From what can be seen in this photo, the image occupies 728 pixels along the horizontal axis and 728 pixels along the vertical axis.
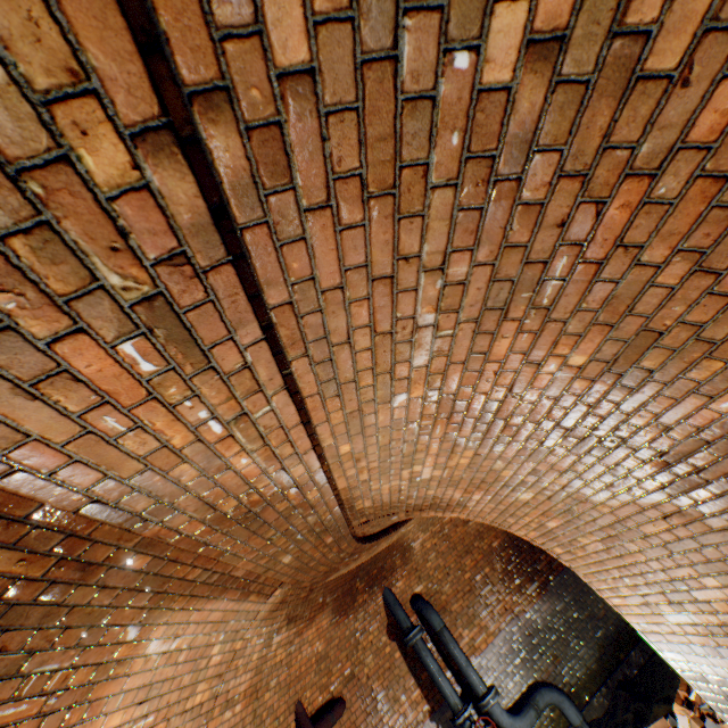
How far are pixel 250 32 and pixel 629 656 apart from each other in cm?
1050

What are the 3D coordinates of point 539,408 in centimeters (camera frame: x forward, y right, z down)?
(215, 104, 27)

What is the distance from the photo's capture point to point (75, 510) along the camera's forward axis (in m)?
1.20

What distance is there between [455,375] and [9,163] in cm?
175

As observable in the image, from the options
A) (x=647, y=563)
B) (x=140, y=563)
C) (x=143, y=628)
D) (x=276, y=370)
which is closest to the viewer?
(x=276, y=370)

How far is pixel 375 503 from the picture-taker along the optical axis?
382cm

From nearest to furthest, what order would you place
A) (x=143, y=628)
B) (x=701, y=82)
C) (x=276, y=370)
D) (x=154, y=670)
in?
(x=701, y=82) → (x=276, y=370) → (x=143, y=628) → (x=154, y=670)

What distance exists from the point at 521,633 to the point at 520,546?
1.62 metres

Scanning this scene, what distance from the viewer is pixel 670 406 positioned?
179cm

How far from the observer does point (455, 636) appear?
734 cm

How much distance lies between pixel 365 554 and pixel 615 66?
6110mm

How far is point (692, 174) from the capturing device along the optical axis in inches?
40.0

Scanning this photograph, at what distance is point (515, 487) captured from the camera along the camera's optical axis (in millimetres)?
3250

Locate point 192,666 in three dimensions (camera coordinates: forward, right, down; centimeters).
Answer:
(291, -137, 242)

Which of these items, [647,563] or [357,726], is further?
[357,726]

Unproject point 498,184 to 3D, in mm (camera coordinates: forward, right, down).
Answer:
(1068, 396, -526)

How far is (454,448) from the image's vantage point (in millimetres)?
2771

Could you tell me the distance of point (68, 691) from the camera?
5.79 ft

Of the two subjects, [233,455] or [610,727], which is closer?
[233,455]

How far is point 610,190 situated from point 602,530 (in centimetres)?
309

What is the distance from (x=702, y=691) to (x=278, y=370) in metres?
4.94

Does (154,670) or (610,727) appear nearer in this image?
(154,670)

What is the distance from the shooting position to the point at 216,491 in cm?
166
